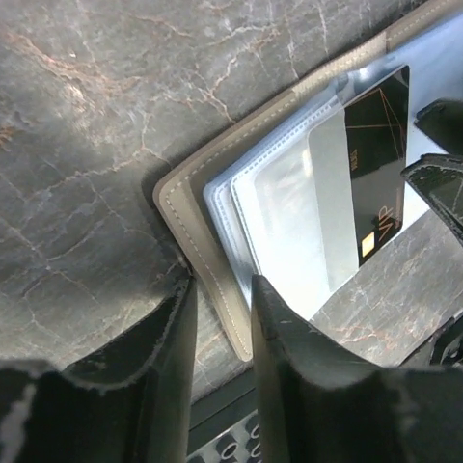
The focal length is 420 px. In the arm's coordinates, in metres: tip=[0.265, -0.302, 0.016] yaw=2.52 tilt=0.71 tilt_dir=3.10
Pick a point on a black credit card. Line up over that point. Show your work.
Black credit card: pixel (378, 110)
Where the gripper would land: (219, 282)
Offset right in the image: about 0.066 m
Offset up in the image: about 0.054 m
Image right, in the arm's axes = (cos(yaw), sin(yaw)) = (cos(2.52), sin(2.52)) = (-0.813, 0.582)
Image up, in the arm's axes = (-sin(yaw), cos(yaw)) = (-0.582, -0.813)
Move = offset right * image right + offset up * image up = 0.066 * (-0.813, 0.582) + 0.054 * (-0.582, -0.813) = (-0.085, -0.005) m
New position = tip + move = (0.265, -0.302) + (-0.085, -0.005) = (0.180, -0.307) m
Length of the move = sqrt((-0.085)^2 + (-0.005)^2) = 0.085 m
Already lined up (within 0.02 m)? 0.085 >= 0.02, so no
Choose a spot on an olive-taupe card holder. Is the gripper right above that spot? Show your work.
Olive-taupe card holder: pixel (177, 195)
Where the gripper would land: (219, 282)
Offset right in the image: about -0.014 m
Offset up in the image: about 0.039 m
Image right, in the arm's axes = (cos(yaw), sin(yaw)) = (cos(2.52), sin(2.52)) = (-0.813, 0.582)
Image up, in the arm's axes = (-sin(yaw), cos(yaw)) = (-0.582, -0.813)
Move = offset right * image right + offset up * image up = -0.014 * (-0.813, 0.582) + 0.039 * (-0.582, -0.813) = (-0.011, -0.040) m
New position = tip + move = (0.265, -0.302) + (-0.011, -0.040) = (0.254, -0.342) m
Length of the move = sqrt((-0.011)^2 + (-0.040)^2) = 0.041 m
Lined up (within 0.02 m)? 0.041 >= 0.02, so no
